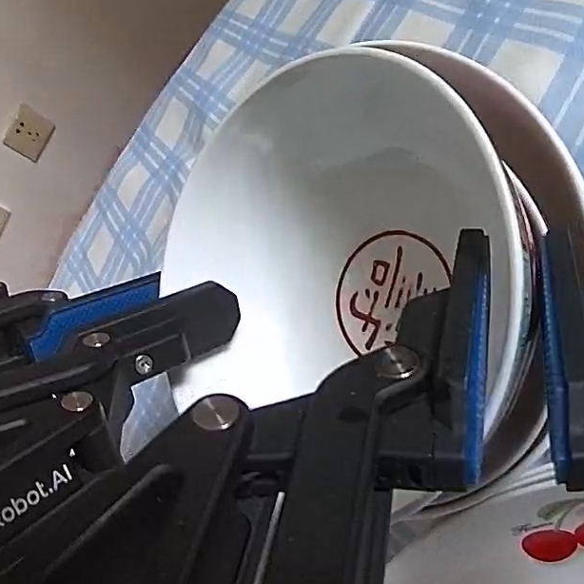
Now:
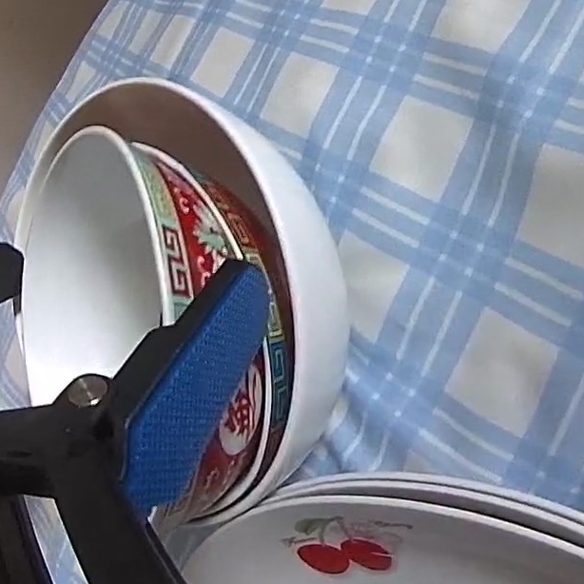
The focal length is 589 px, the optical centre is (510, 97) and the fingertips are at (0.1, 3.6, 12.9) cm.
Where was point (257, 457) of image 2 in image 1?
[500, 439]
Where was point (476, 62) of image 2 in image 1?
out of view
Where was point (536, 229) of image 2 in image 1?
out of view
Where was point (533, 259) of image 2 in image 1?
out of view
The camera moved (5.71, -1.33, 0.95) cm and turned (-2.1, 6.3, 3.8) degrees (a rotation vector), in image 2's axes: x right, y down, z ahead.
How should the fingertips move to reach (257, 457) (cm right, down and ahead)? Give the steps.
Match in image 1: (500, 439)
Lens distortion: too large to triangulate
Depth by eye ~ 11.9 cm
Right of the camera ~ -6.5 cm
Down from the camera ~ 9.2 cm
From the fingertips = (right, down, depth) - fingertips = (-6.5, 9.2, 11.9) - (0.1, 3.6, 12.9) = (-6.6, 5.6, -1.0) cm
Between the fingers? no
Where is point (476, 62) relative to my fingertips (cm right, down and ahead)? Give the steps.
Match in image 1: out of view, so can't triangulate
Depth by eye ~ 19.0 cm
Right of the camera = (x - centre x) * depth / focal length = (476 - 510) * 19.0 / 589 = -1.1 cm
Down from the camera = (y - centre y) * depth / focal length = (62 - 97) * 19.0 / 589 = -1.1 cm
From the fingertips = (right, down, depth) - fingertips = (-1.1, -1.1, 19.0) - (0.1, 3.6, 12.9) = (-1.2, -4.7, 6.1) cm
Between the fingers? no
